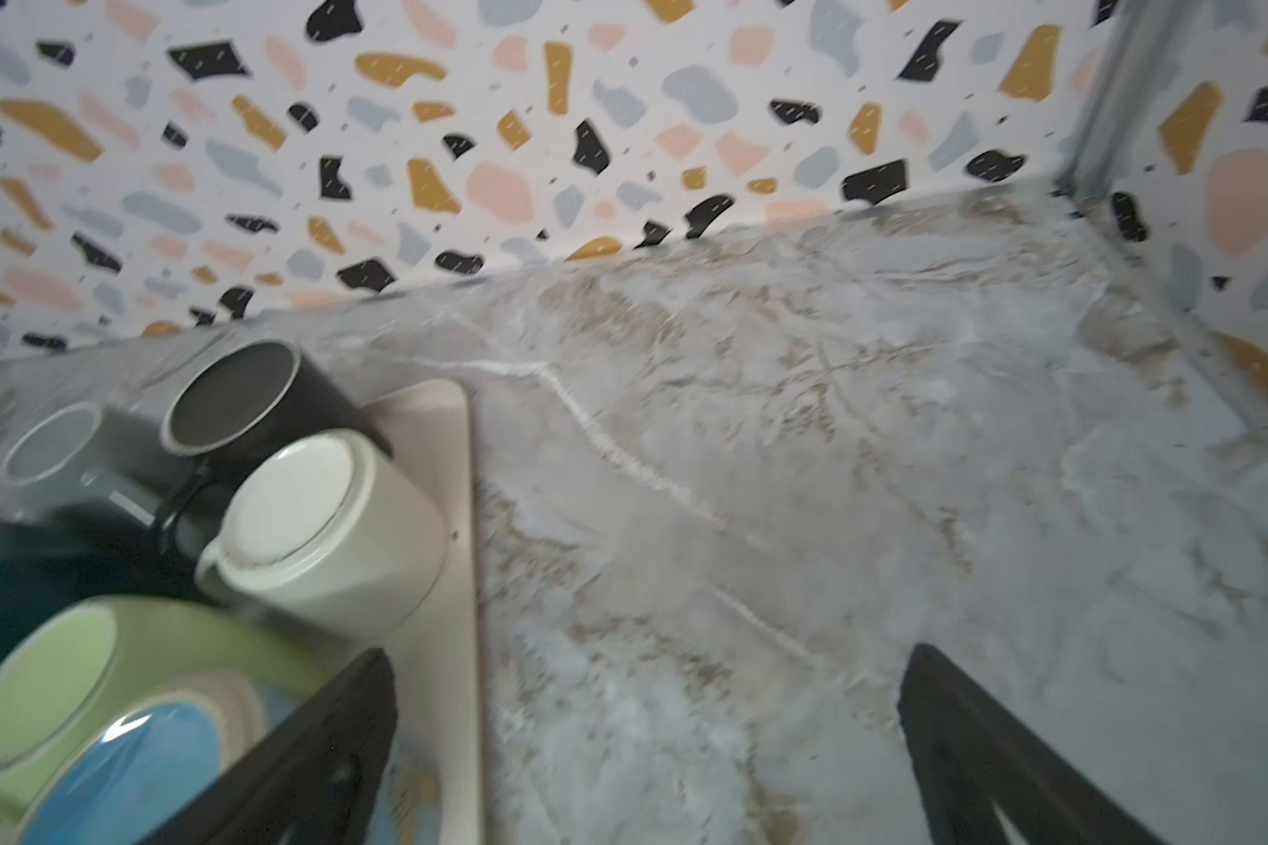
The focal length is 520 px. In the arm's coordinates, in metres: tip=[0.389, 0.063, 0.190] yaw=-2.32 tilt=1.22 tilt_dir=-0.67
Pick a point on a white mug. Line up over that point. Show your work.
White mug: at (333, 537)
Spot straight below the gripper: (731, 800)
Offset right in the picture ≈ -0.174 m
Offset up in the picture ≈ 0.086 m
Picture right, in the arm's axes = (cos(yaw), sin(yaw)) = (cos(-2.32), sin(-2.32)) = (-0.681, -0.732)
Picture up, in the arm's axes = (-sin(yaw), cos(yaw)) = (0.732, -0.681)
Move = offset right * picture right + offset up * picture up = -0.174 * (-0.681, -0.732) + 0.086 * (0.732, -0.681) = (0.181, 0.069) m
Goal = tip + move = (0.389, 0.063) + (0.181, 0.069) = (0.570, 0.132) m
Distance to move = sqrt(0.181^2 + 0.069^2) = 0.194 m
Lined up to begin with (within 0.02 m)? 0.194 >= 0.02, so no
